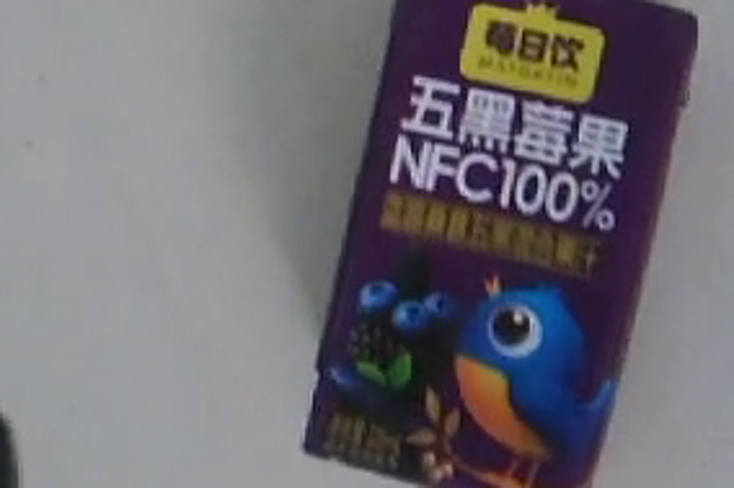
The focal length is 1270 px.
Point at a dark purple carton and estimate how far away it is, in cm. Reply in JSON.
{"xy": [531, 91], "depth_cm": 21.3}
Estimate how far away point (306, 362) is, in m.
0.252
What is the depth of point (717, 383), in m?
0.242
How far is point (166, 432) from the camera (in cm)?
25.6
